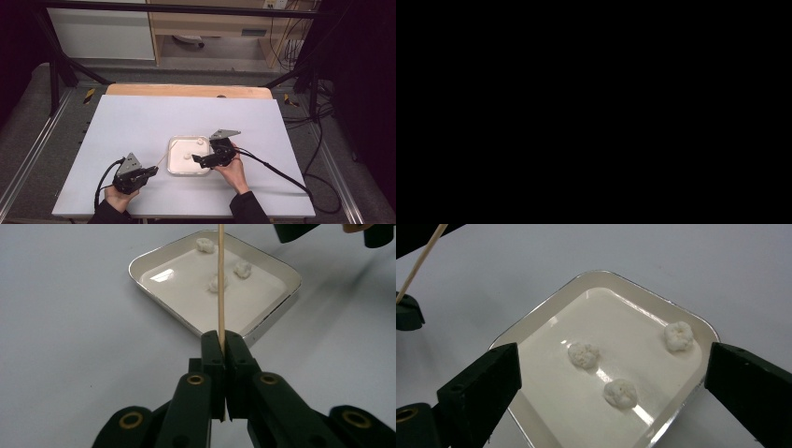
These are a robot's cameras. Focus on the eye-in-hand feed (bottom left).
what's the gap in depth from the point at x=198, y=391 to the tray near x=140, y=268
[A] 0.017 m
[B] 0.164 m
[C] 0.036 m
[D] 0.077 m
Answer: B
how far away is the point at x=116, y=261 from the camera in this shot
[A] 0.072 m
[B] 0.134 m
[C] 0.249 m
[D] 0.463 m
Answer: C
For this photo, is the point at x=86, y=252 or the point at x=262, y=397 closer to the camera?
[A] the point at x=86, y=252
[B] the point at x=262, y=397
Answer: B
